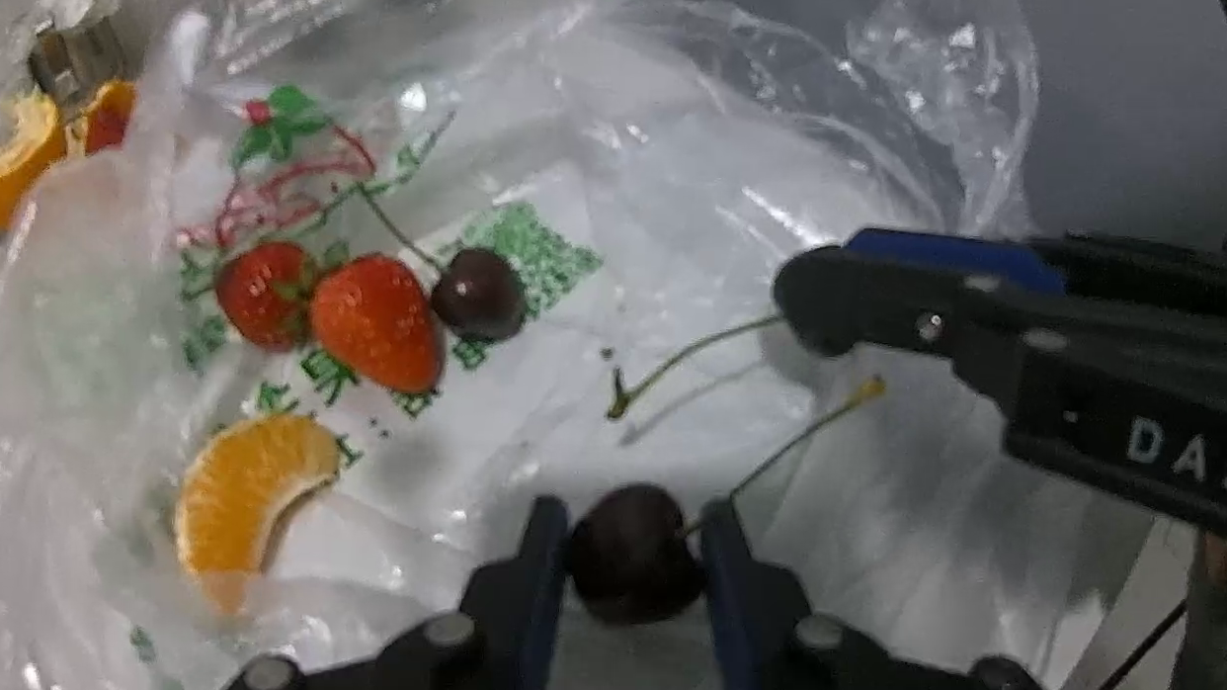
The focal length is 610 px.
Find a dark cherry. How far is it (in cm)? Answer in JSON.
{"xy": [636, 565], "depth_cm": 10.6}
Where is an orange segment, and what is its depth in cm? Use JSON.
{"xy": [251, 491], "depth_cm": 12.5}
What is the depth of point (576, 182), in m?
0.22
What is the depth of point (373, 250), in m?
0.19
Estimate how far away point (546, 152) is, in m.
0.21
